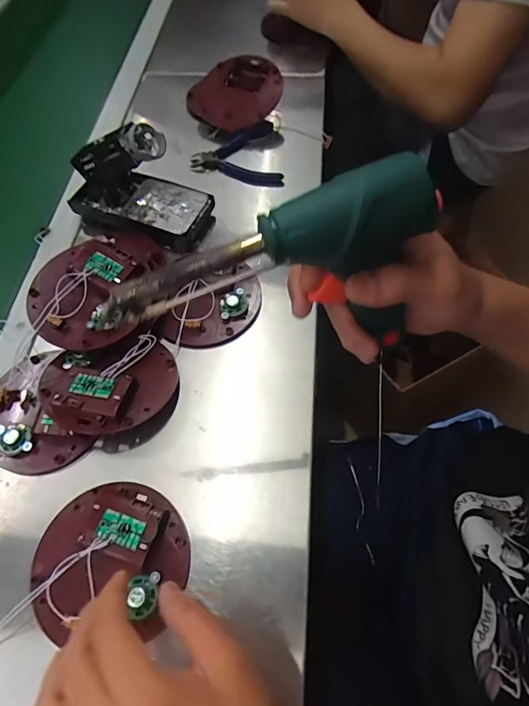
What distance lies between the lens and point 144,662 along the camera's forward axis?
207 mm

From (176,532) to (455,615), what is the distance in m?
0.319

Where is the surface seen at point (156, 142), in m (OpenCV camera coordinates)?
(-0.115, -0.225, 0.454)

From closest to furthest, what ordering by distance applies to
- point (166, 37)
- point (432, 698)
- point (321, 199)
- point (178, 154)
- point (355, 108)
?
1. point (321, 199)
2. point (432, 698)
3. point (178, 154)
4. point (355, 108)
5. point (166, 37)

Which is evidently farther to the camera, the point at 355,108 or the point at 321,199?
the point at 355,108

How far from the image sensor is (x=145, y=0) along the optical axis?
1028mm

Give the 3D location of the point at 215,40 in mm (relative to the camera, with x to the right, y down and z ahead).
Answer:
(-127, -812, 1103)

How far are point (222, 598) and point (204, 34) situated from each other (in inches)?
49.41

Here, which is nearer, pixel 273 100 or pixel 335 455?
pixel 335 455

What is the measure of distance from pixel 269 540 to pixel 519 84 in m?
0.789

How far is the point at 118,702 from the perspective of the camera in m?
0.198

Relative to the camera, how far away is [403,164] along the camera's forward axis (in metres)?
0.207

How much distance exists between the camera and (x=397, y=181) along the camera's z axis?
0.671 feet

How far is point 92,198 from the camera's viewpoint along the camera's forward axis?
560mm

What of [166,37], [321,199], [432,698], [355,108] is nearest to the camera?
[321,199]

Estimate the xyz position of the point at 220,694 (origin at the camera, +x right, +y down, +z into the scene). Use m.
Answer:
(-0.022, 0.169, 0.211)

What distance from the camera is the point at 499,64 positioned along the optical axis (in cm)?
63.1

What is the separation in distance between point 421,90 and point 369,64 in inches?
3.92

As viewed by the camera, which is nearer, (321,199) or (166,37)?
(321,199)

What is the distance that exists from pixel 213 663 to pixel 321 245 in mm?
225

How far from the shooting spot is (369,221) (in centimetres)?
21.1

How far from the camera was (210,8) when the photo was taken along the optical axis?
1019mm

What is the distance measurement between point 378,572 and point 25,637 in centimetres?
34.6
